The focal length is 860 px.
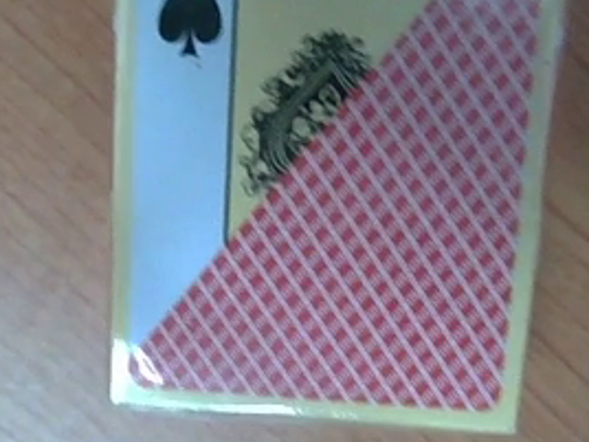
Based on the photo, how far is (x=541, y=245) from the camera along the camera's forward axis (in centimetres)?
15.0

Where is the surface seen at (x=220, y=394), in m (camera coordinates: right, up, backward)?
(-0.012, -0.027, -0.135)

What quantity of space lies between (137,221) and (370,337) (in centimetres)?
4.0

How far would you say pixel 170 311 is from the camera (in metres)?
0.133

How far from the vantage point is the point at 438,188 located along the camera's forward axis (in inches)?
5.07

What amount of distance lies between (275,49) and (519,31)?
0.113 feet

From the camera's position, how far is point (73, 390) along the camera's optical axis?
0.513 feet

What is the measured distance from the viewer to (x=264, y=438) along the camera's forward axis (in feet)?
0.517

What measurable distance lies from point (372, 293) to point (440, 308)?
0.010 meters

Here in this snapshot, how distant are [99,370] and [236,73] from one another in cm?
6.4

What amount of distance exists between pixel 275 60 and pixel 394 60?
1.7 cm

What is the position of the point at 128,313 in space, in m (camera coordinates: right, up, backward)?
(-0.026, -0.014, -0.133)

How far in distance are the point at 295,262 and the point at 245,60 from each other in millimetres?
31

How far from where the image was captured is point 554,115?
0.146 meters

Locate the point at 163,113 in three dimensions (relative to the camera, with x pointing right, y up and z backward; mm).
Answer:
(-20, 16, -127)

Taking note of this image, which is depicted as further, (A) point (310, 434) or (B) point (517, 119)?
(A) point (310, 434)

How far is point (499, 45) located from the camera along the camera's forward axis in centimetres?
12.5

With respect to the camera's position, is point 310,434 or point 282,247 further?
point 310,434

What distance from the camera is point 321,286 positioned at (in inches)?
5.17

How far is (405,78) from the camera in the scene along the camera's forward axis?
0.413 ft

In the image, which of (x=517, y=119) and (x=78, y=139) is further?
(x=78, y=139)
